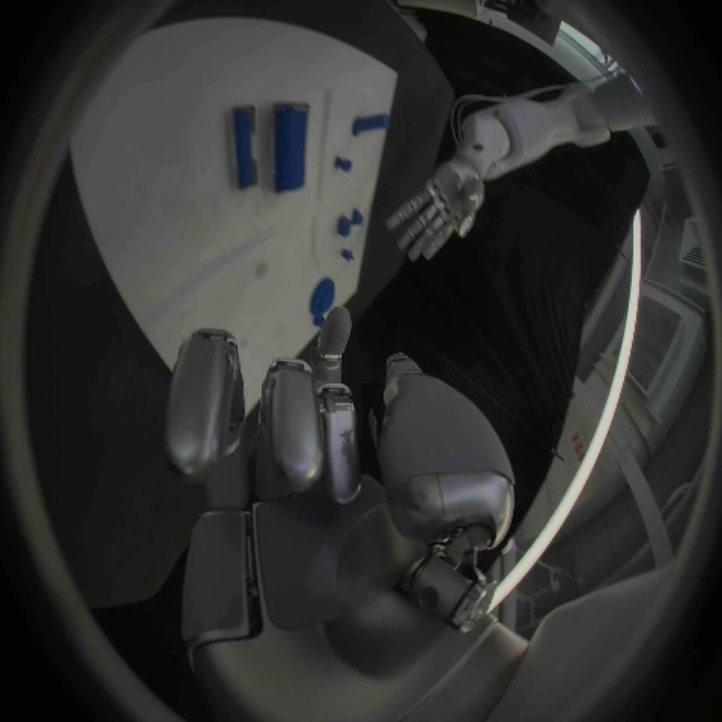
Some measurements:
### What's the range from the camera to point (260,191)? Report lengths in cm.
I'd say 16.7 cm.

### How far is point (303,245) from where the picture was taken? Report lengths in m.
Looks like 0.264 m.

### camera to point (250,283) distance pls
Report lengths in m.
The camera is 0.209 m from point (250,283).

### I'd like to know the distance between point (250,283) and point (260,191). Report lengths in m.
roughly 0.083 m

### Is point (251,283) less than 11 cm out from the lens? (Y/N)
N

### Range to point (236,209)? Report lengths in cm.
About 15.6 cm from the camera.

